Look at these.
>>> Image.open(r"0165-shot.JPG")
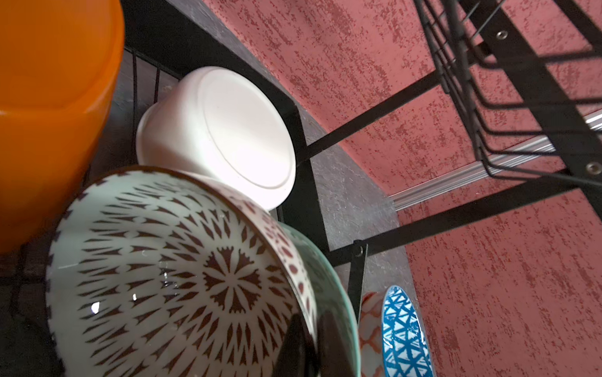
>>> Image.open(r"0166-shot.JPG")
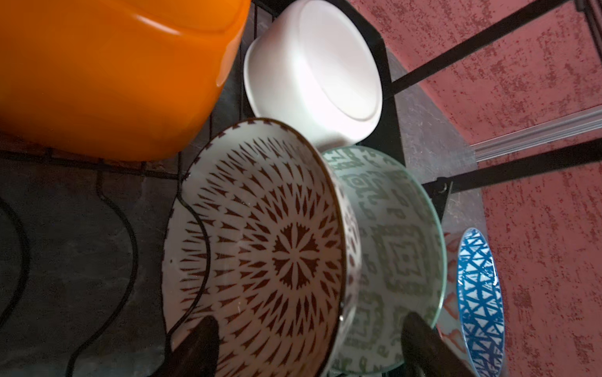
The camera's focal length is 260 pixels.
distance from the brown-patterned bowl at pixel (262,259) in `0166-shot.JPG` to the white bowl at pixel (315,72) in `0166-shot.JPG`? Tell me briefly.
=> Roughly 0.110 metres.
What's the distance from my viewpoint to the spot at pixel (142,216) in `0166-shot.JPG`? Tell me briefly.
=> Looks like 0.155 metres.
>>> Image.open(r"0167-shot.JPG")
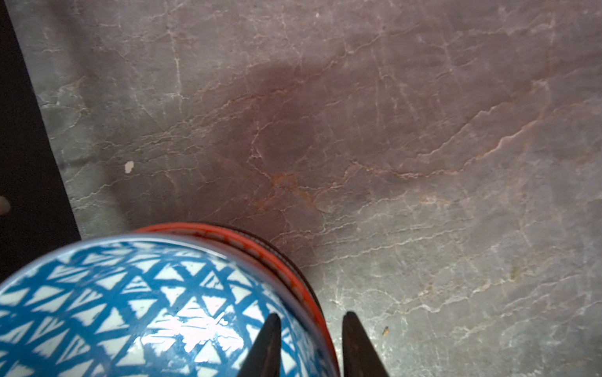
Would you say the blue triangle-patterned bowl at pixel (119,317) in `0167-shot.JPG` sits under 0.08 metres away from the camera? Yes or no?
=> No
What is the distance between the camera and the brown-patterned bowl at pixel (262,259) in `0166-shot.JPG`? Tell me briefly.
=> Close to 0.158 metres.
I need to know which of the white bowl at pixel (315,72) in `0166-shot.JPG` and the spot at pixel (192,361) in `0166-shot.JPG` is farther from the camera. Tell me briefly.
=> It's the white bowl at pixel (315,72) in `0166-shot.JPG`.
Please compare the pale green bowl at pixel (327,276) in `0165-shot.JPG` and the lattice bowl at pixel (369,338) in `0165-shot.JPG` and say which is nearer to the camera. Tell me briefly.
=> Should be the pale green bowl.
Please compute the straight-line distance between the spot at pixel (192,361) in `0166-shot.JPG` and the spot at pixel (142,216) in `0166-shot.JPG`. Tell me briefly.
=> approx 0.104 metres
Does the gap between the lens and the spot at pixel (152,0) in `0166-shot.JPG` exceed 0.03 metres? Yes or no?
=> Yes
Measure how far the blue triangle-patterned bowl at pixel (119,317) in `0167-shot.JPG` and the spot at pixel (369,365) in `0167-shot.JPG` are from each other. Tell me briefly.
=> I'd say 0.101 metres.
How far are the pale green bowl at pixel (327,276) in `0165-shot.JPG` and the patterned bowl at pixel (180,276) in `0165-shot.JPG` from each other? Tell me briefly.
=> Roughly 0.075 metres.
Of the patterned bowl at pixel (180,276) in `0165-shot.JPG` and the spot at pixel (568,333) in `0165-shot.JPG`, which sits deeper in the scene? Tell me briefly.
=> The spot at pixel (568,333) in `0165-shot.JPG`, I'd say.
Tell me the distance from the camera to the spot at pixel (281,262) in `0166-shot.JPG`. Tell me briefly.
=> Around 0.153 metres.
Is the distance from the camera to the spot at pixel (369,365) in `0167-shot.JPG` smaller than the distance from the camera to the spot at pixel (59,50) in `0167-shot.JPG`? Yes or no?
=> Yes
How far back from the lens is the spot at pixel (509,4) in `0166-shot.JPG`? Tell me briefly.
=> 0.377 metres, roughly.
